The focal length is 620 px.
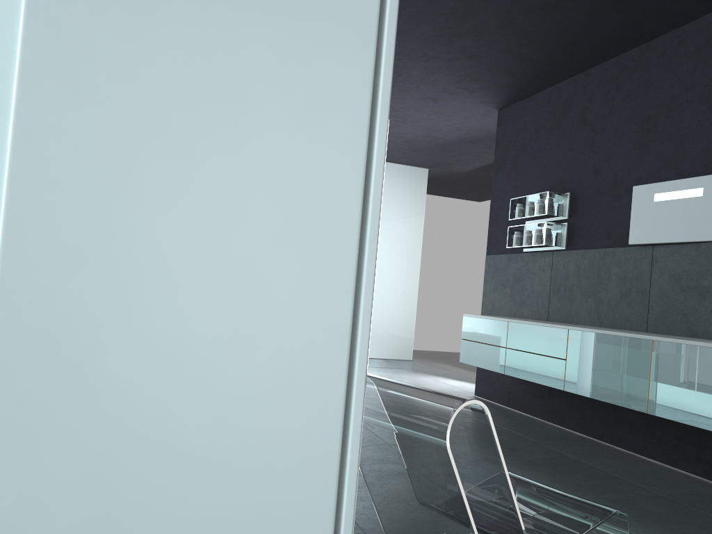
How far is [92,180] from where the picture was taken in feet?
2.07

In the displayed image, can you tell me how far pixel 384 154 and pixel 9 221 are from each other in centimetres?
41

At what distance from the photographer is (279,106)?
69 cm

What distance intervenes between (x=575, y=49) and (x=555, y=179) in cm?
142

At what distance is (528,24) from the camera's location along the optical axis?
5.62 metres

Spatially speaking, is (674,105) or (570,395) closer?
(674,105)

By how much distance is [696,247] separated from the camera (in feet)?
16.5

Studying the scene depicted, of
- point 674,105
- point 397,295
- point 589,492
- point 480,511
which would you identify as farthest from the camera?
point 397,295

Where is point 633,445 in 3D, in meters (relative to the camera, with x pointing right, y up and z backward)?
(2.47, -1.47, -5.50)

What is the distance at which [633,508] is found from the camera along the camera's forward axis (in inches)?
154

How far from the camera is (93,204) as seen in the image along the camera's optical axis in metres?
0.63

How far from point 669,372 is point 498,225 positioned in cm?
392

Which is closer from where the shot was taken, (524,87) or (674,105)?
(674,105)

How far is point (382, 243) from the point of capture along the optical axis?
38.7ft

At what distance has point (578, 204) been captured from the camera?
6.50 metres

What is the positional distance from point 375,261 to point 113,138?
31cm

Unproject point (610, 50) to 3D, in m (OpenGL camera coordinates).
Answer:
(2.48, 2.25, -6.02)

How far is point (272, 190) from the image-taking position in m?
0.69

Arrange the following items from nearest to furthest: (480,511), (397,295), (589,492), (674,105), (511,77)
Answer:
(480,511)
(589,492)
(674,105)
(511,77)
(397,295)

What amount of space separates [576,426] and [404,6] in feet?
14.3

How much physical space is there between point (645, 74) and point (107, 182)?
20.3 feet

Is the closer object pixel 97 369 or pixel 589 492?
pixel 97 369

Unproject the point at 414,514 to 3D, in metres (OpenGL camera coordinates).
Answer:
(0.23, -0.93, -2.44)
